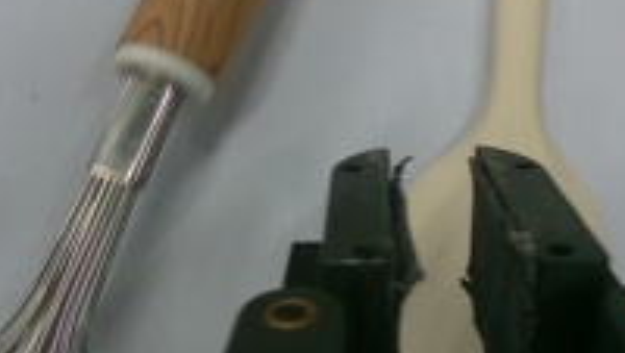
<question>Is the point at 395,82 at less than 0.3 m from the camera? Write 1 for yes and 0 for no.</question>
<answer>1</answer>
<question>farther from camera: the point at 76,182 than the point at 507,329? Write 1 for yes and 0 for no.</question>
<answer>1</answer>
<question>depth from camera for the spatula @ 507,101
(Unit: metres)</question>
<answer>0.141 m.</answer>
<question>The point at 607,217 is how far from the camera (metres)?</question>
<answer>0.133 m.</answer>
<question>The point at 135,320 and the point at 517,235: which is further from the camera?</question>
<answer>The point at 135,320.</answer>
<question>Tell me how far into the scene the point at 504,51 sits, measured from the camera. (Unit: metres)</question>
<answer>0.144 m.</answer>
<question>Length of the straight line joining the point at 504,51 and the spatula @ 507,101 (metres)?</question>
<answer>0.012 m.</answer>
